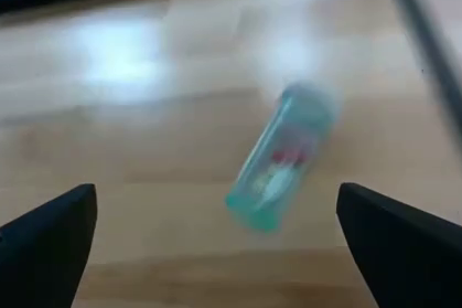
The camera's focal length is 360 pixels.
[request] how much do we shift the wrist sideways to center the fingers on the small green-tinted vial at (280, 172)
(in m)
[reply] In the left-right direction, the small green-tinted vial at (280, 172) is displaced from the claw by 0.028 m to the right.
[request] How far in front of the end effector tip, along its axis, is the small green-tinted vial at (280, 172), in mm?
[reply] Projected onto the approach axis, the distance from the fingertips to the small green-tinted vial at (280, 172) comes to 44 mm.
